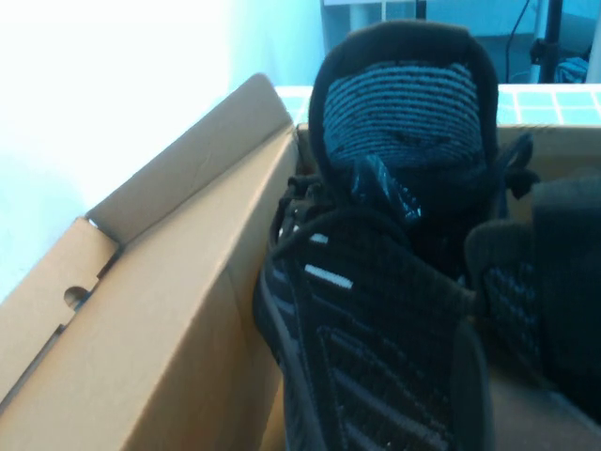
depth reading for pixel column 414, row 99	17 centimeters
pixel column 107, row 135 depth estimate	47 centimeters
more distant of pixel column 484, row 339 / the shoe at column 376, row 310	the shoe at column 376, row 310
